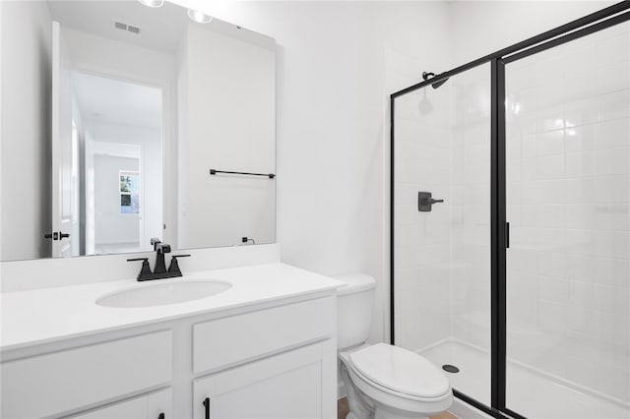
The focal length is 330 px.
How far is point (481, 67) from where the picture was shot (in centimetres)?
173

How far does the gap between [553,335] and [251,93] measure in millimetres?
2073

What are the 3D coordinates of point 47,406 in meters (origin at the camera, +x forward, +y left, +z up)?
(0.70, 0.57, -0.42)

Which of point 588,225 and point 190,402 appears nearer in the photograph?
point 190,402

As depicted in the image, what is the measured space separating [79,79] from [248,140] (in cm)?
66

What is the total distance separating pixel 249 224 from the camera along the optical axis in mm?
1538

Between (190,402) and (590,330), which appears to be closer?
(190,402)

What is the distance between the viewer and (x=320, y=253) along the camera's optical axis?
1784 millimetres

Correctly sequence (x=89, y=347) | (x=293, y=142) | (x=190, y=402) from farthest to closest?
(x=293, y=142), (x=190, y=402), (x=89, y=347)

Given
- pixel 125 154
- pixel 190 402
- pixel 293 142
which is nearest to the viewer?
pixel 190 402

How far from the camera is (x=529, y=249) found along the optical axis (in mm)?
1885

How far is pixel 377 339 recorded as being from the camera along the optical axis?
2.00 meters

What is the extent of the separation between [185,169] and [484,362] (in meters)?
2.01

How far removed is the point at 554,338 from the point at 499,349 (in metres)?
0.55

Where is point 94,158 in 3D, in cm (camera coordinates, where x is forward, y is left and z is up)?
(123, 83, 19)

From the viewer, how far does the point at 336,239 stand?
1840 mm

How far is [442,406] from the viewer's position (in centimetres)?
121

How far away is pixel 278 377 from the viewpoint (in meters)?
1.03

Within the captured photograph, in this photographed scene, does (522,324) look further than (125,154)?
Yes

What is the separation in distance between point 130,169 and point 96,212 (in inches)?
7.9

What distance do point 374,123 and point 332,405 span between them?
4.96 feet

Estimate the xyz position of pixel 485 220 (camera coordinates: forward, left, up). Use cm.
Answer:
(206, -107, -7)

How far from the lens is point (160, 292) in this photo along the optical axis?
1.21m
